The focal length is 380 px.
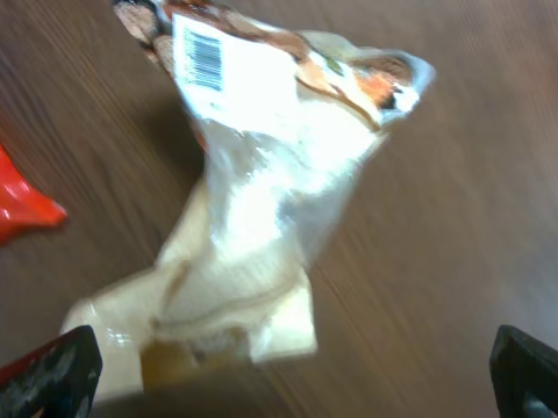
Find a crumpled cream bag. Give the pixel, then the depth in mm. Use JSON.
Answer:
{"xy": [244, 199], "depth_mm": 151}

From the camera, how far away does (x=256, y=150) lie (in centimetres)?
14.5

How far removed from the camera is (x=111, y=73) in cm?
20.8

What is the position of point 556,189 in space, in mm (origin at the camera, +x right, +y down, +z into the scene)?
(176, -12, 228)

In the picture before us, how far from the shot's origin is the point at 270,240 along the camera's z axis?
0.164 m

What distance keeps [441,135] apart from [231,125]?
0.454 feet

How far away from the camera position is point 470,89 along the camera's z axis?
0.207m

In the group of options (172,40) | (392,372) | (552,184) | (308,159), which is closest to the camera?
(172,40)

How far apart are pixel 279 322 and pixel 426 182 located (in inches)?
4.96

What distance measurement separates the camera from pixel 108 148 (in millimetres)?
224

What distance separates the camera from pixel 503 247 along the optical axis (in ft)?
0.802

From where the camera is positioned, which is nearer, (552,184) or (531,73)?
(531,73)

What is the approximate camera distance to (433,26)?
0.195 meters

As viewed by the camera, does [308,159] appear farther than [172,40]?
Yes

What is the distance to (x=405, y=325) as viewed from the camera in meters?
0.270

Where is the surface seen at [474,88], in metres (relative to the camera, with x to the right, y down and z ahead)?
(0.111, -0.068, 0.207)

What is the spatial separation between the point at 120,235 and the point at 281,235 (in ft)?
0.425

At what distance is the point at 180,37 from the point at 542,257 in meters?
0.260
